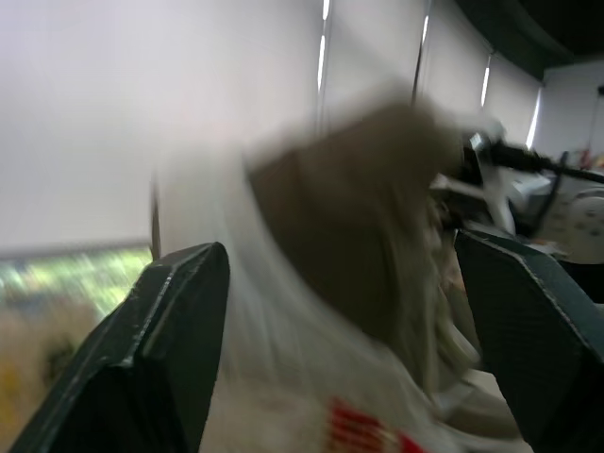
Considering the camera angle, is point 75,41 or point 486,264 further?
point 75,41

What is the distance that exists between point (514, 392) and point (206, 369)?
65mm

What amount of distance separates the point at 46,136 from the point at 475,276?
886mm

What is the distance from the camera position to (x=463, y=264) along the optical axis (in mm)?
101

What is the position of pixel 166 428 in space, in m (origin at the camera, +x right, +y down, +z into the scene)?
(-0.024, 0.035, 0.063)

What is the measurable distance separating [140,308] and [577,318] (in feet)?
0.243

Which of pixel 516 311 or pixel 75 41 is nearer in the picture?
pixel 516 311

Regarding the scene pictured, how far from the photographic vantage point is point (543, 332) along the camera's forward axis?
2.64 inches

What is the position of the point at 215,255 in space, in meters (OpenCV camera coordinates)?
(-0.021, 0.007, 0.089)

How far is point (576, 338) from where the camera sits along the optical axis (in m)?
0.060

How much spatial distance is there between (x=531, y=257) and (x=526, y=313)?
11 millimetres

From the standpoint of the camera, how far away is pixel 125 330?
0.200 feet

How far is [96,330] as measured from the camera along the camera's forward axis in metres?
0.062

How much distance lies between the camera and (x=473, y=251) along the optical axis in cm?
9.4

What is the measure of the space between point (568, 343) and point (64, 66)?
0.931 metres

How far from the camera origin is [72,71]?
756 mm

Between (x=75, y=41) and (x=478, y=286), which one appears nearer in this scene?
(x=478, y=286)

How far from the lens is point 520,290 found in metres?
0.072

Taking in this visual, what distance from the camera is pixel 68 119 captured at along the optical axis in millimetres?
767

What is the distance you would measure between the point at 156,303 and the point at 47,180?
86.4 cm

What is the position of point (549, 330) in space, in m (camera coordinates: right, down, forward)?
(0.044, 0.019, 0.065)
